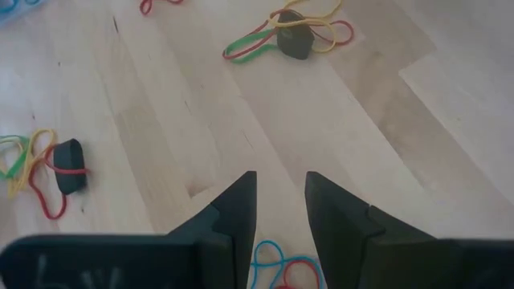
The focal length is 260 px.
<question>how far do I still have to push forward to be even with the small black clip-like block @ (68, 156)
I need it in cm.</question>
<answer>15.6</answer>
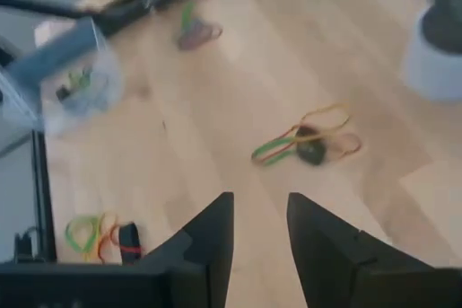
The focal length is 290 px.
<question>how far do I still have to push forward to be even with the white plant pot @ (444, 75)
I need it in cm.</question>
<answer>23.8</answer>
